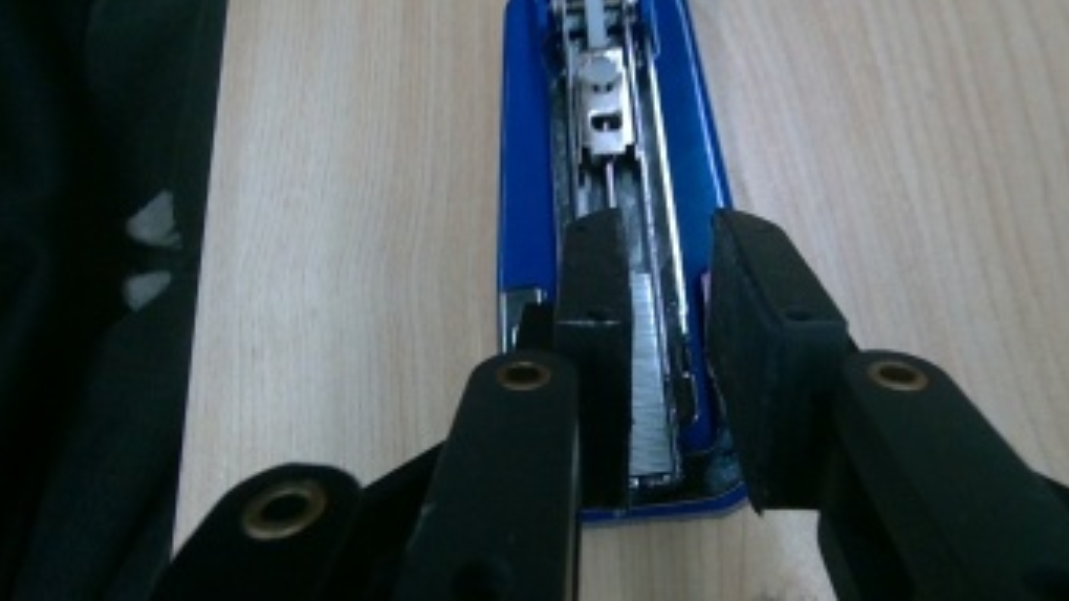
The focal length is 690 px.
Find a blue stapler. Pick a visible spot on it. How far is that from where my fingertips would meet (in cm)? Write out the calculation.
Where the fingertips would meet: at (662, 262), depth ≈ 11.2 cm
Blue stapler: at (611, 149), depth ≈ 14.2 cm
Forward = object depth − fingertip depth = 14.2 − 11.2 = 3.0 cm
Right of the fingertips ≈ -0.8 cm
Down from the fingertips ≈ -2.2 cm
Straight-line distance = √(forward² + right² + down²) = √(3.0² + (-0.8)² + (-2.2)²) = 3.8 cm
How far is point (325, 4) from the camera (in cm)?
19.6
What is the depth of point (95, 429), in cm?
22.4
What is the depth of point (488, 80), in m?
0.18
